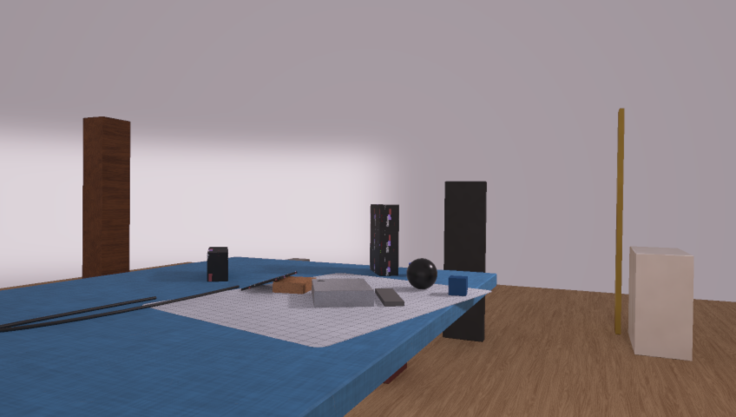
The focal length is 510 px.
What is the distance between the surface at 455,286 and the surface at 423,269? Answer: 6.7 centimeters
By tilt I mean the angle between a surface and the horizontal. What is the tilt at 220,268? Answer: 90°
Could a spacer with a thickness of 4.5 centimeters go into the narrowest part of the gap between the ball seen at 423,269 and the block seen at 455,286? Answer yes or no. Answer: no
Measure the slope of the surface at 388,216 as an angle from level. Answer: 90°
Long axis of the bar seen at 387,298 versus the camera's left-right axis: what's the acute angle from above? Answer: 84°
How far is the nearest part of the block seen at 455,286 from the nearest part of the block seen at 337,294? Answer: 14.1 centimeters
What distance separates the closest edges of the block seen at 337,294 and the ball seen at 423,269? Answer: 8.5 centimeters
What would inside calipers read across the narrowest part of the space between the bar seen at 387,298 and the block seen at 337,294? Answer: 1.6 centimeters
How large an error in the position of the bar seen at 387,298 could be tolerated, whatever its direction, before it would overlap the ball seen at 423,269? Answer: 4.2 centimeters
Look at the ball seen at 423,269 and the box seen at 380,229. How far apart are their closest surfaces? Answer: 14.4 centimeters
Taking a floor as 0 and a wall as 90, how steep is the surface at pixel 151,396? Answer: 0°
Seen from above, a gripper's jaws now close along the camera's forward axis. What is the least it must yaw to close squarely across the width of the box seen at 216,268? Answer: 74°
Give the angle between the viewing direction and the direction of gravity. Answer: 89°
